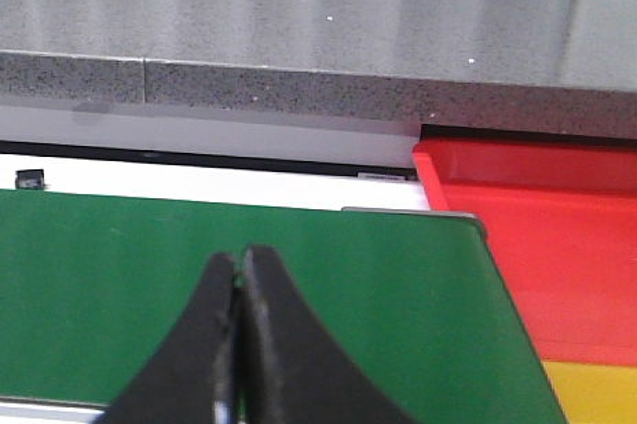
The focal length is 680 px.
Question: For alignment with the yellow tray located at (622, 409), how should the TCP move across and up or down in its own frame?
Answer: 18.3 cm to the right, 17.9 cm down

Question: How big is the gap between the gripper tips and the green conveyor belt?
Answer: roughly 21.9 cm

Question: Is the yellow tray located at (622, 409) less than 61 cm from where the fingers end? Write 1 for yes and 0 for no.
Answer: 1

